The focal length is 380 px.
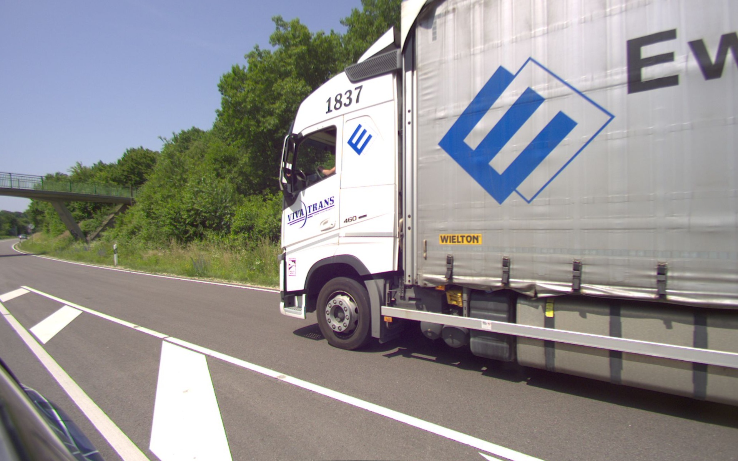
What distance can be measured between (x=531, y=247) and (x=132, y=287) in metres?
11.4

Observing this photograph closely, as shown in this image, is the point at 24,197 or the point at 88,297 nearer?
the point at 88,297

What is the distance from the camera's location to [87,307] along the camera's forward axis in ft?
26.3

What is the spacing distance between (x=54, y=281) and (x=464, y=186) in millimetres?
15057

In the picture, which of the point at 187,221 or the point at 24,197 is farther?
the point at 24,197

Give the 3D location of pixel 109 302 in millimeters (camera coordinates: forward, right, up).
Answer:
(8843, -5854, -1639)

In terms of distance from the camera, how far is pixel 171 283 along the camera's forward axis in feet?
39.8

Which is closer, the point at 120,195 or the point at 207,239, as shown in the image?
the point at 207,239

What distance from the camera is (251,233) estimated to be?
20005mm

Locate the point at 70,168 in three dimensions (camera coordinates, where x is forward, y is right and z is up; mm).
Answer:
(48798, -37220, 7473)

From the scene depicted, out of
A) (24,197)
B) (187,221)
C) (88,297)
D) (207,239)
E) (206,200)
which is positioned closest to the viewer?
(88,297)

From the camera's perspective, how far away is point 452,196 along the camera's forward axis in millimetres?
3940

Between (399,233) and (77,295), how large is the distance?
9.28 metres

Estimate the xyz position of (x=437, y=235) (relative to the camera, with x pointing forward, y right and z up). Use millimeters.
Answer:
(4494, 871, -75)

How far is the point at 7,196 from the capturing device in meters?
34.0

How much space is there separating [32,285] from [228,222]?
395 inches

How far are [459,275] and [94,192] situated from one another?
46.4 meters

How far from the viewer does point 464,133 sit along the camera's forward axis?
3850 mm

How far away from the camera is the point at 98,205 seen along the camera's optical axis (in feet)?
150

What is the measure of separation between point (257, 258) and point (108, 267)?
9.12 meters

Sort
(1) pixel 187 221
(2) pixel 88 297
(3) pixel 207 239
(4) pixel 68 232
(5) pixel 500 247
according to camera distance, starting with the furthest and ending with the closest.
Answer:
1. (4) pixel 68 232
2. (3) pixel 207 239
3. (1) pixel 187 221
4. (2) pixel 88 297
5. (5) pixel 500 247

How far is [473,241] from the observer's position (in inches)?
150

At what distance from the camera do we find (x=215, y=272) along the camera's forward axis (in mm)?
14724
